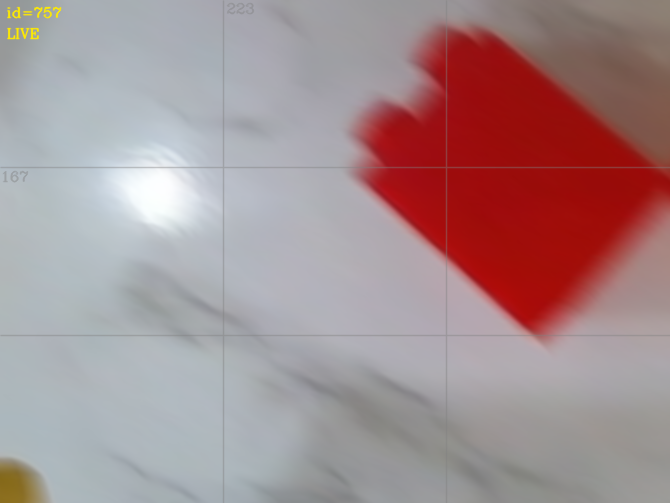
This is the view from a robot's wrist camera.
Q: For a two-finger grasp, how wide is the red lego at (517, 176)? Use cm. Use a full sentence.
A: The red lego at (517, 176) is roughly 4 centimetres across.
